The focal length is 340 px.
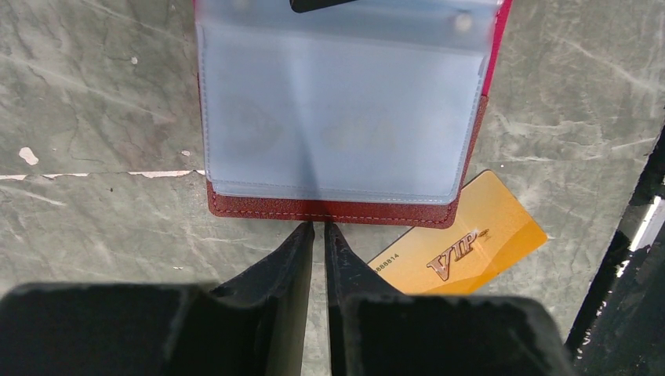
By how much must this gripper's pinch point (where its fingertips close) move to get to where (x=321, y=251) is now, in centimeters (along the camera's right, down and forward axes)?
(0.1, 1.1, 0.9)

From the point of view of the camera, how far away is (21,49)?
11.4 cm

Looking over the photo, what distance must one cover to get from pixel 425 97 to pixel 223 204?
0.281 ft

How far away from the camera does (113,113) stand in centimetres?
12.5

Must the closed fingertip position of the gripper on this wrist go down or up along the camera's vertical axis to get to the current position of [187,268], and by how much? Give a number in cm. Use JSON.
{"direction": "down", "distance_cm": 2.0}

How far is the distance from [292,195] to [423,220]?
0.057m

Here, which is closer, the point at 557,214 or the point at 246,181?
the point at 246,181

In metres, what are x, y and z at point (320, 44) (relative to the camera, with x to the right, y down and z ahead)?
(-0.004, -0.047, 0.108)

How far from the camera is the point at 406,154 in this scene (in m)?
0.124

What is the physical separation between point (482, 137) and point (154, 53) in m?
0.127

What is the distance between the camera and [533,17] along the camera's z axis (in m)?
0.117

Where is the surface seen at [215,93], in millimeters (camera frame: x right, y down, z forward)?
(-39, -32, 113)

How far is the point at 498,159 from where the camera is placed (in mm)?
141

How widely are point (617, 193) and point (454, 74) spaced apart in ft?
0.340

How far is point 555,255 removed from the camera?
0.167m

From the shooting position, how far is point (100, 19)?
0.111m

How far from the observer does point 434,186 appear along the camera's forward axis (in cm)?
13.0

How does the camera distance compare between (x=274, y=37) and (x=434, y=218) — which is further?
(x=434, y=218)

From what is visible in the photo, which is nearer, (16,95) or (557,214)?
(16,95)

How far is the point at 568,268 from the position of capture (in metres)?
0.171

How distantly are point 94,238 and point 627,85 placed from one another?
229 millimetres

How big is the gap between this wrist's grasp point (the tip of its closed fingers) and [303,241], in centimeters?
3.1

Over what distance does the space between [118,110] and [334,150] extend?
8.2 cm

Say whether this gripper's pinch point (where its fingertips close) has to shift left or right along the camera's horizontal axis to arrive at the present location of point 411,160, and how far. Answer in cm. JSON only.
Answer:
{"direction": "right", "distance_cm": 3.5}

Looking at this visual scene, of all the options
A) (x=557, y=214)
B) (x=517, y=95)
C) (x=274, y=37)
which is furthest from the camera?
(x=557, y=214)

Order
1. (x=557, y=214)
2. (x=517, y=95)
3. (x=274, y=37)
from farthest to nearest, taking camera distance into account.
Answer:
(x=557, y=214) > (x=517, y=95) > (x=274, y=37)

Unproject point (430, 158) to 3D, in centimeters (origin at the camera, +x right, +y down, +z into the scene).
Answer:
(3.6, -1.2, 12.5)
